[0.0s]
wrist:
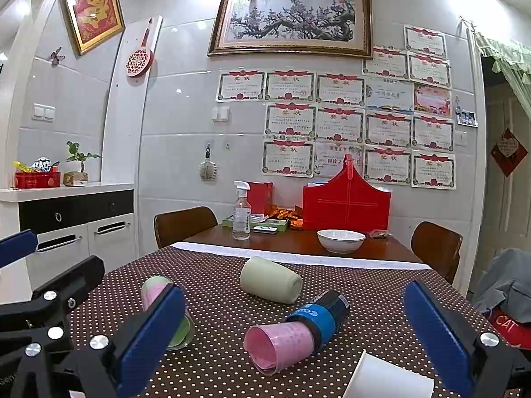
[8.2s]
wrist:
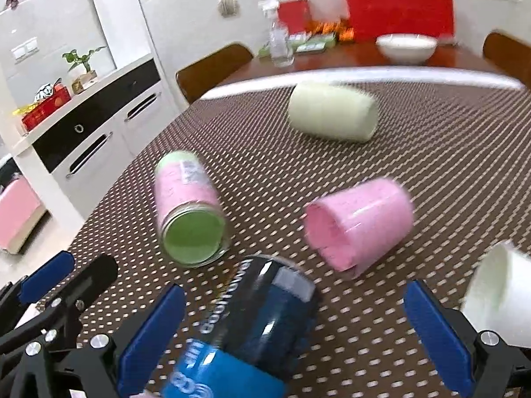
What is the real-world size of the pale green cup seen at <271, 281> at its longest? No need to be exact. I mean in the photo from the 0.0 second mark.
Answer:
Maybe 12 cm.
